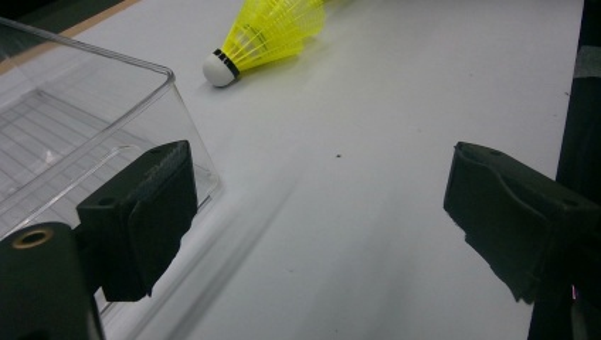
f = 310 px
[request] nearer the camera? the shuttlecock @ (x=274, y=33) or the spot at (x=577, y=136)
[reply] The spot at (x=577, y=136) is nearer.
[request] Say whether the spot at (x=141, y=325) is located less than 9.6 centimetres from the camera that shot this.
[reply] No.
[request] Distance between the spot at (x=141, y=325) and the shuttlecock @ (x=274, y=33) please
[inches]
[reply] Looks like 8.8 inches.
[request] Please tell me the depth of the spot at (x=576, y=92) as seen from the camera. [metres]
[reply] The depth is 0.208 metres.
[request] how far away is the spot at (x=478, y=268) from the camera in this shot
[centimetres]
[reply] Depth: 14.1 centimetres.
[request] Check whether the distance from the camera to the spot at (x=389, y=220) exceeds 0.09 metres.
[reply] Yes.
